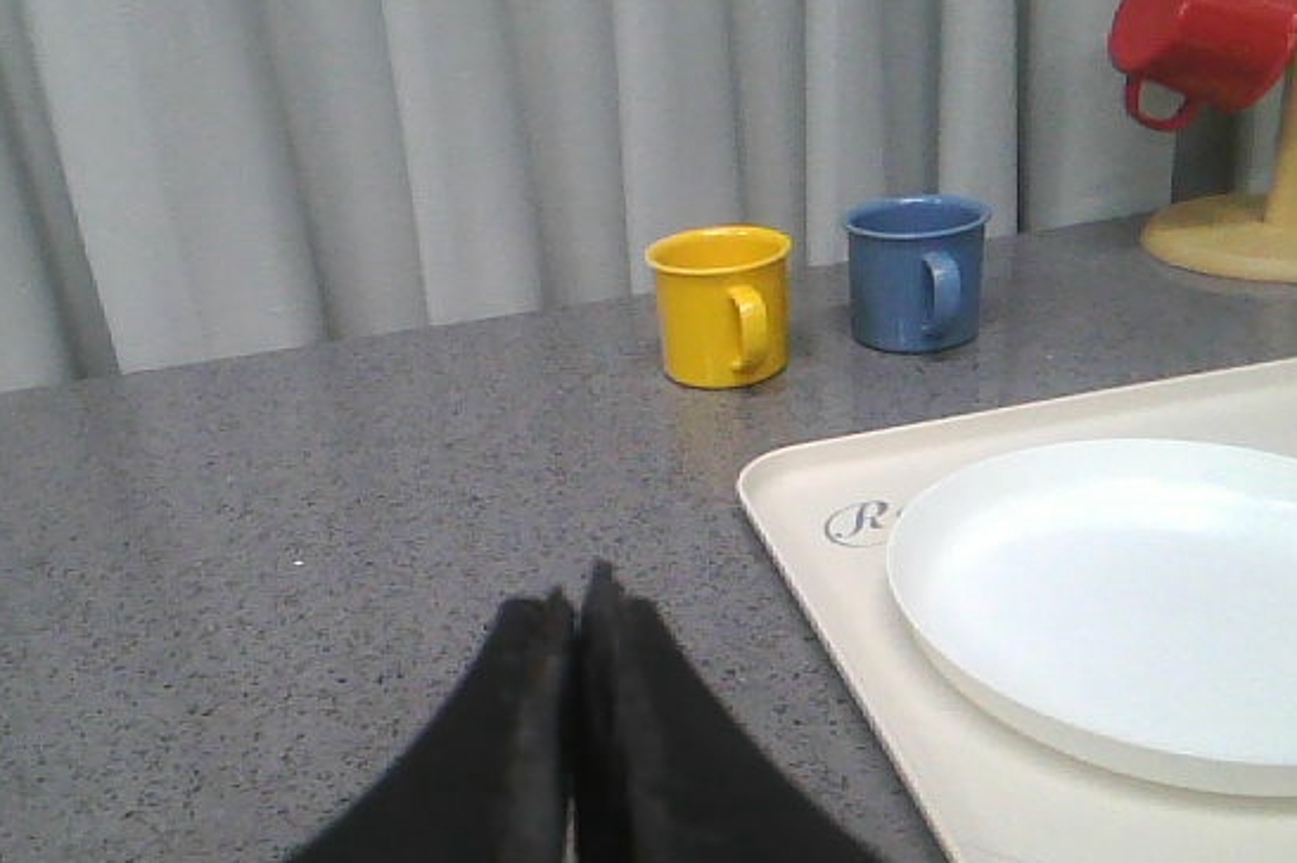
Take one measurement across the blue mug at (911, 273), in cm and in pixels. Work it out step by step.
Actual span ≈ 6.8 cm
Edges: (850, 273), (980, 273)
Apparent span = 980 − 850 = 130 px
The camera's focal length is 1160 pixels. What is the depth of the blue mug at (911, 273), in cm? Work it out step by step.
Depth = focal length × actual span ÷ apparent span = 1160 × 6.8 ÷ 130 = 60.7 cm
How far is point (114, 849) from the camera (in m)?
0.355
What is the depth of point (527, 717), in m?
0.089
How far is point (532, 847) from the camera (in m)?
0.071
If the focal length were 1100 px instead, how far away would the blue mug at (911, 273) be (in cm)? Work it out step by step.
Depth = focal length × actual span ÷ apparent span = 1100 × 6.8 ÷ 130 = 57.5 cm
